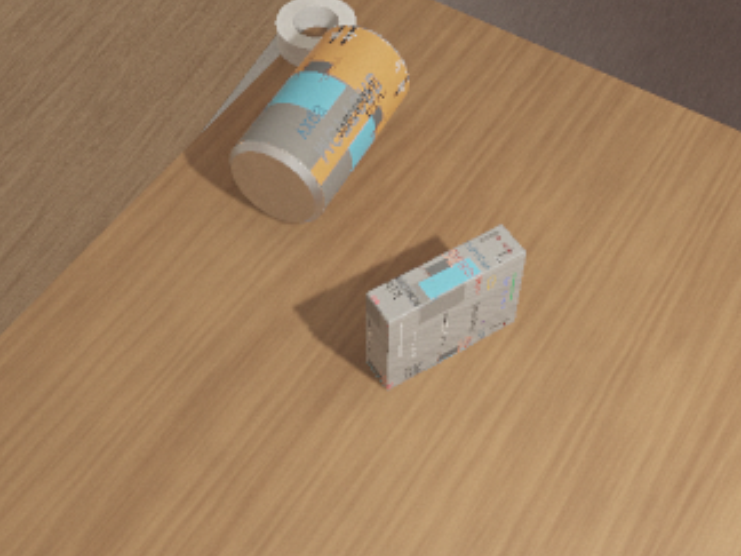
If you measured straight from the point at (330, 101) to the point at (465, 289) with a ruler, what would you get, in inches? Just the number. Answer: 6.2
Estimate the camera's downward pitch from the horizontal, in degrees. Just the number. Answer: 54
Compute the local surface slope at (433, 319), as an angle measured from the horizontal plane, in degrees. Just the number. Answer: 90
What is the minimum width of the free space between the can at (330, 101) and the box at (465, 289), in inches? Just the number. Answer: 3.6
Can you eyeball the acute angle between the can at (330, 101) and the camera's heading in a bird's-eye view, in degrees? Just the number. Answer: 28
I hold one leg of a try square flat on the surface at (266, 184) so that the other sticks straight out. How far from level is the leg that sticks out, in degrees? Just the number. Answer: 0
